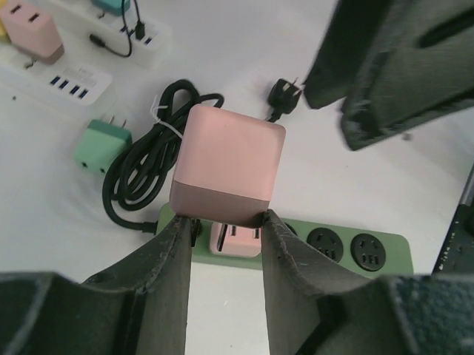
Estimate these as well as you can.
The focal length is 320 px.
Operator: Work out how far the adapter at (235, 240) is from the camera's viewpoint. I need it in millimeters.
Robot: ~234 mm.
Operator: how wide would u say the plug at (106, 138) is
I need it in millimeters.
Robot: ~52 mm.
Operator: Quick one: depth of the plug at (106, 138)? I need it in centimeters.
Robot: ~30.3 cm.
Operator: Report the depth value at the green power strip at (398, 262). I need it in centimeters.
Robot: ~31.0 cm.
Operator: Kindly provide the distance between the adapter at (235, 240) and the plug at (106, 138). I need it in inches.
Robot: ~6.4 in.
